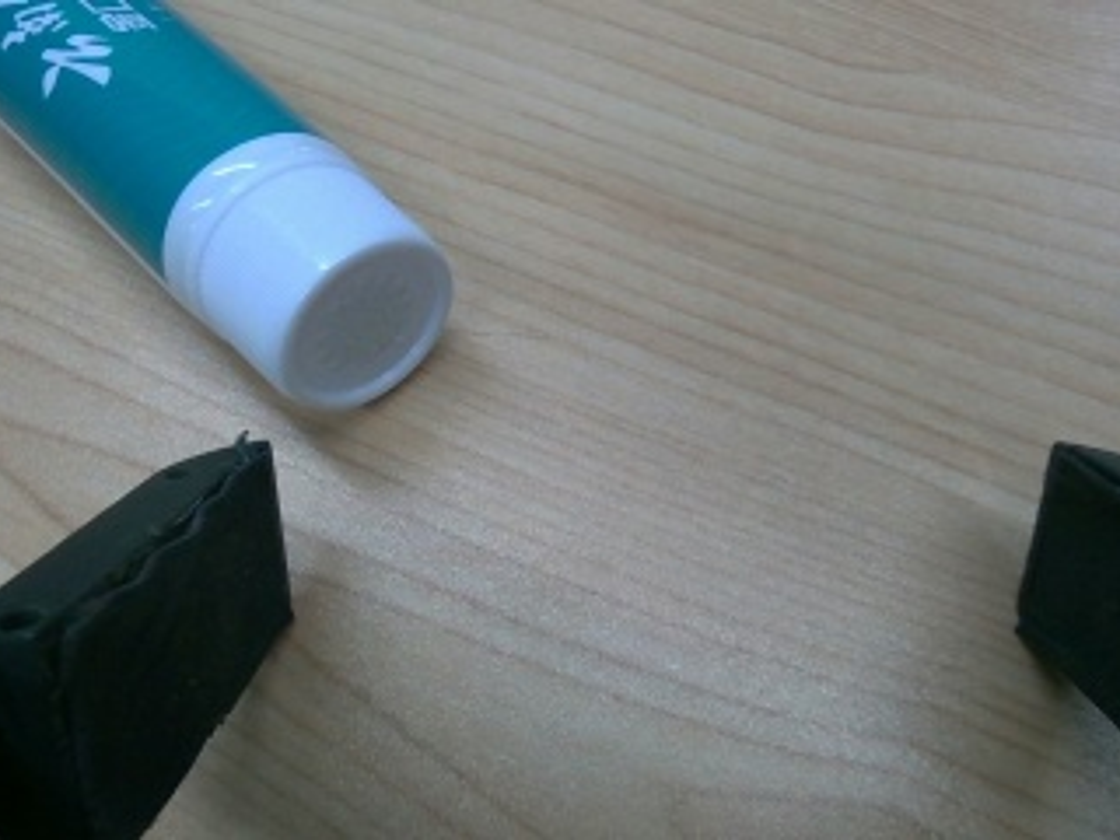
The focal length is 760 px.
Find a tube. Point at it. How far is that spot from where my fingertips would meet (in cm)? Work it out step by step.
Where the fingertips would meet: pixel (643, 463), depth ≈ 11.2 cm
Tube: pixel (246, 211), depth ≈ 9.1 cm
Ahead = object depth − fingertip depth = 9.1 − 11.2 = -2.1 cm
Right of the fingertips ≈ -4.9 cm
Down from the fingertips ≈ -3.2 cm
Distance = √(ahead² + right² + down²) = √((-2.1)² + (-4.9)² + (-3.2)²) = 6.2 cm
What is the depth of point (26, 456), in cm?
10.7
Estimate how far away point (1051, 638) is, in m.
0.082
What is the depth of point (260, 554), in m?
0.077
